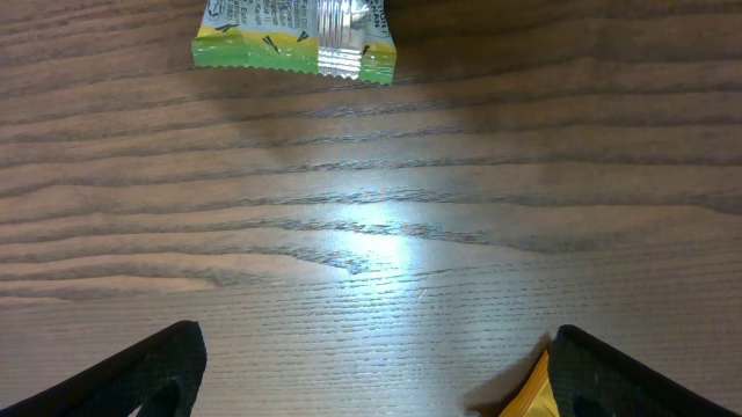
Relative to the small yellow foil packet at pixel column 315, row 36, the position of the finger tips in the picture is lower.
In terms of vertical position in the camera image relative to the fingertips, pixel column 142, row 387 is further down.
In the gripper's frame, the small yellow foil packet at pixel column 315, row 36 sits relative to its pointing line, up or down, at 6.9 cm up.
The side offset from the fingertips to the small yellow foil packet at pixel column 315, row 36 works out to 1.5 cm to the left.
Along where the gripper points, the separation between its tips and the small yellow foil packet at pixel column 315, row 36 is 4.3 cm.
